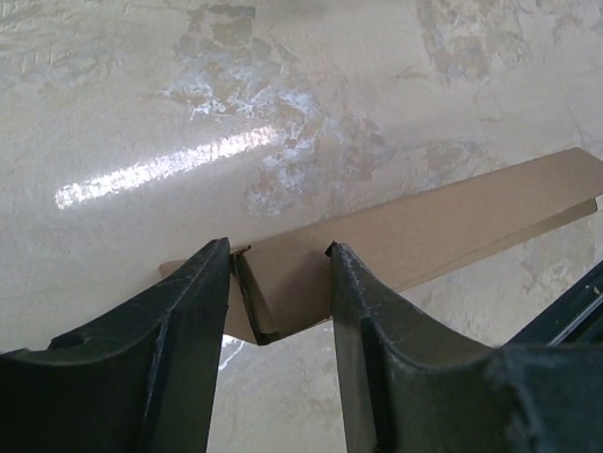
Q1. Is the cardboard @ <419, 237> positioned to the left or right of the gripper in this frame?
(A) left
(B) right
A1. (B) right

